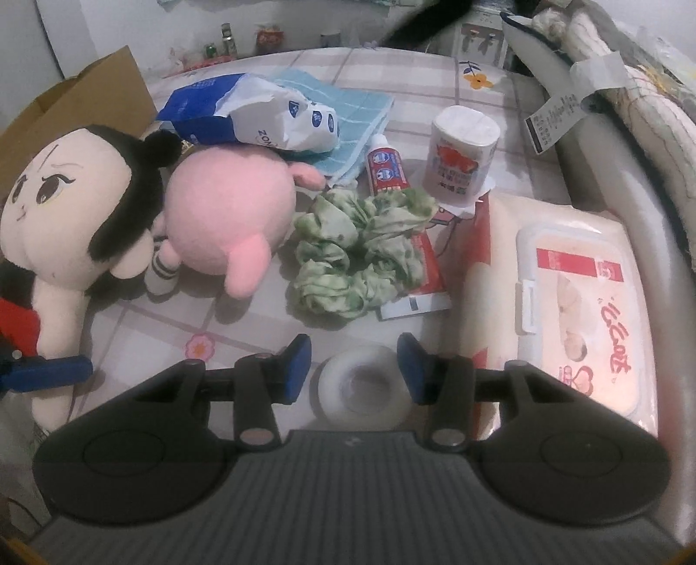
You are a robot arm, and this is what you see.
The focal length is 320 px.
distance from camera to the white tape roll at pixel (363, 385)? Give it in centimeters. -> 16.9cm
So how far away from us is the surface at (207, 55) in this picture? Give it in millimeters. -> 1264mm
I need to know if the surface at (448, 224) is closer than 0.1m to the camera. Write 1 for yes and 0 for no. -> 0
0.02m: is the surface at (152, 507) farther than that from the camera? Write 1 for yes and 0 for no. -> 1
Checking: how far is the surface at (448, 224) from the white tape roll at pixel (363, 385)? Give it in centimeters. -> 13.6cm
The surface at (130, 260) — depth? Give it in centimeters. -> 17.4cm
